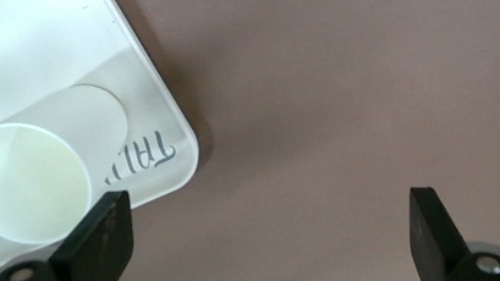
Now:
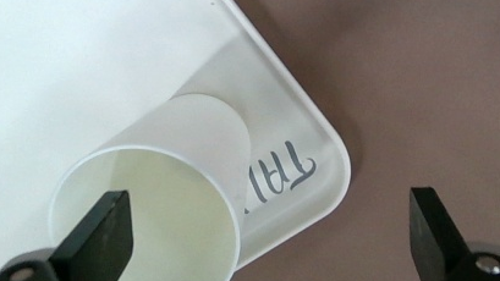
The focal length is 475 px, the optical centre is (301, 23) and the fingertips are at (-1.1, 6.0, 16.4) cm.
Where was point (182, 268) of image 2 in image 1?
[51, 212]
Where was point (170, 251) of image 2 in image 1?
[45, 200]
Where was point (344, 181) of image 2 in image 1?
[191, 167]
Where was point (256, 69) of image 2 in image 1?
[140, 73]
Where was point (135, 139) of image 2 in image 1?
[32, 120]
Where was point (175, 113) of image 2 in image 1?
[67, 100]
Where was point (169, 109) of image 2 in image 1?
[64, 96]
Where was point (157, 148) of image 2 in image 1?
[46, 130]
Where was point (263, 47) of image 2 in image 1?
[145, 60]
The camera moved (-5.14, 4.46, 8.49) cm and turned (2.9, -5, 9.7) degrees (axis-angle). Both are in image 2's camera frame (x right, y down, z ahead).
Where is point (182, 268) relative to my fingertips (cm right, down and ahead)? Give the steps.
In image 1: (51, 212)
Lens distortion: too large to triangulate
Depth ≈ 20.3 cm
Right of the camera = (x - centre x) · depth / focal length = (182 - 301) · 20.3 / 475 = -5.1 cm
Down from the camera = (y - centre y) · depth / focal length = (268 - 23) · 20.3 / 475 = 10.5 cm
Offset = (right, down, depth) - fingertips = (-5.1, 10.5, 20.3) - (-1.1, 6.0, 16.4) = (-4.0, 4.5, 3.9) cm
Is that point where the fingertips would close? no
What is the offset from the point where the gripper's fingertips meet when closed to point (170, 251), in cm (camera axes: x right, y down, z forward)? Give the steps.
In image 1: (45, 200)
Lens distortion: small
Without the rotation = (45, 200) rotated by (-2.9, 5, -9.7) degrees = (125, 257)
Disparity in x = 125 - 170 = -45 px
Pixels from centre = 125 - 301 = -176 px
Depth = (focal length · move right - pixels from centre · move ahead) / disparity = (475 · (-5.14) - (-176) · 8.49) / (-45) = (-2441.5 - (-1494.24)) / (-45) = -947.26 / (-45) = 21.1 cm
Right of the camera = (x - centre x) · depth / focal length = (170 - 301) · 21.1 / 475 = -5.8 cm
Down from the camera = (y - centre y) · depth / focal length = (251 - 23) · 21.1 / 475 = 10.1 cm
Offset = (right, down, depth) - fingertips = (-5.8, 10.1, 21.1) - (-1.1, 6.0, 16.4) = (-4.7, 4.1, 4.7) cm
Is that point where the fingertips would close? no
